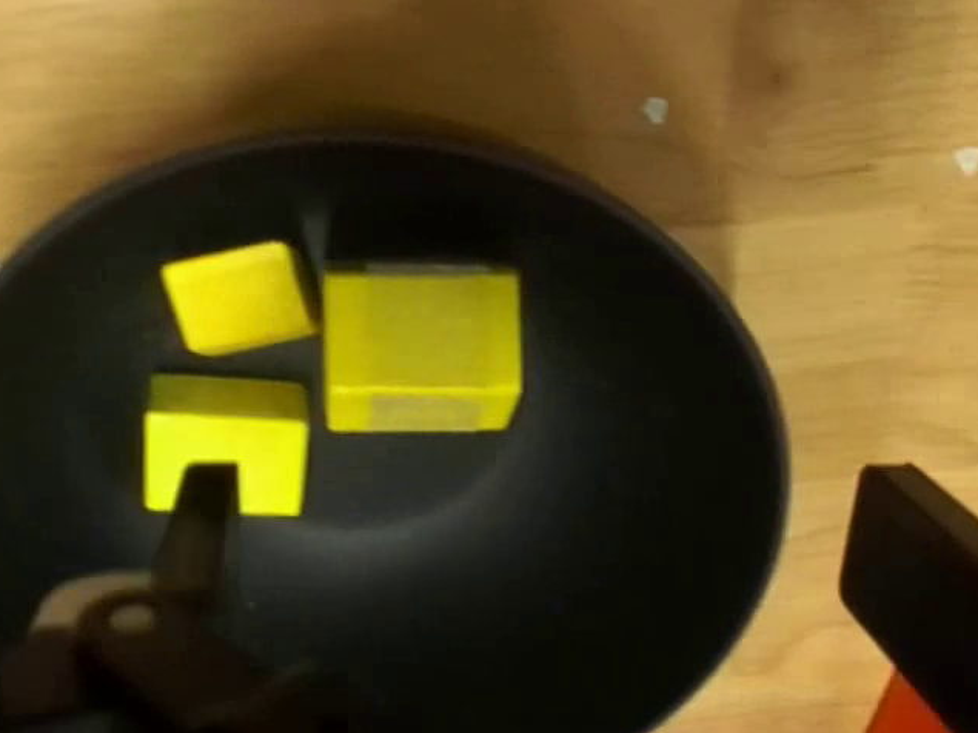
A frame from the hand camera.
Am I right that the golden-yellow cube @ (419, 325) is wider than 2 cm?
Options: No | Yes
Yes
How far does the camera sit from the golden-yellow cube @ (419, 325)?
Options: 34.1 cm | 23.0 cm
23.0 cm
